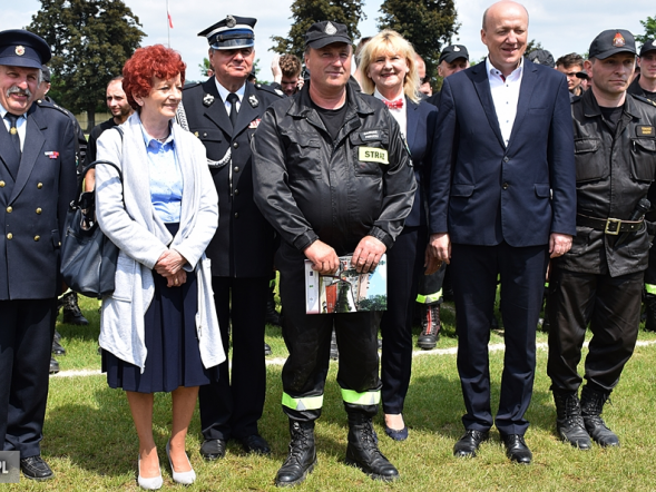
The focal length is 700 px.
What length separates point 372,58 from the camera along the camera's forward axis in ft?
15.2

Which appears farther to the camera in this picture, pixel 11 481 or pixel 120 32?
pixel 120 32

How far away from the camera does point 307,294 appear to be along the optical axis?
3885 millimetres

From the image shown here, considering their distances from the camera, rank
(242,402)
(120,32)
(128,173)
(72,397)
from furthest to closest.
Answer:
(120,32) → (72,397) → (242,402) → (128,173)

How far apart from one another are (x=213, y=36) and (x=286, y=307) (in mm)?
1677

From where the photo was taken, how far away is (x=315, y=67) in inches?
152

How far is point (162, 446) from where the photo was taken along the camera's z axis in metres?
4.59

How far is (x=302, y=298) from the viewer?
3962 mm

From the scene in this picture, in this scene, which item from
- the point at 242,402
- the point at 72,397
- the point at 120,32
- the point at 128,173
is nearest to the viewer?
the point at 128,173

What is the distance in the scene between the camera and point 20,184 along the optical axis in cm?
384

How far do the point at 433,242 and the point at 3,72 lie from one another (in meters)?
2.71

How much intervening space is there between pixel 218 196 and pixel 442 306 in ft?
17.2

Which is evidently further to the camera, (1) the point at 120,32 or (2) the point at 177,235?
(1) the point at 120,32

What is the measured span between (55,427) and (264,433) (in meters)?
1.47

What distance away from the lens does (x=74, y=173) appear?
163 inches

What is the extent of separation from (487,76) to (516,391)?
1963 mm

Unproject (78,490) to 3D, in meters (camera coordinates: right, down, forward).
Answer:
(-1.42, 1.39, 3.95)

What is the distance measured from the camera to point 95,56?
54765 millimetres

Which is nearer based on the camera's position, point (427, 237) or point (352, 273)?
point (352, 273)

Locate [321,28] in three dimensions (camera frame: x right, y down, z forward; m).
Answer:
(-0.04, -1.21, 3.92)

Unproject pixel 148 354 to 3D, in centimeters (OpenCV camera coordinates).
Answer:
(-97, 59, 377)

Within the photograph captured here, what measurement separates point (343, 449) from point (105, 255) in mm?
1977

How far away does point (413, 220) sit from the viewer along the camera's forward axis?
178 inches
